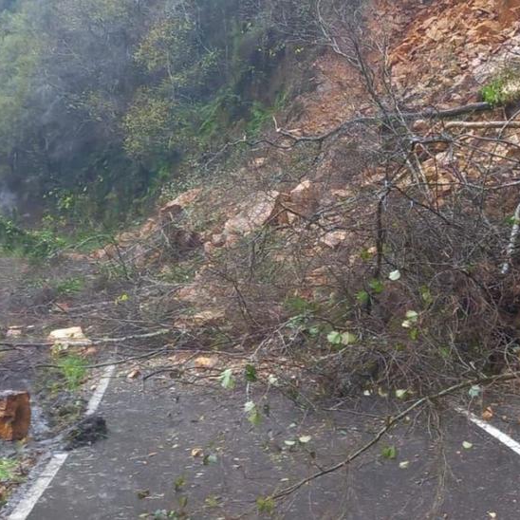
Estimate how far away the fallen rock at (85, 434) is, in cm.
735.5
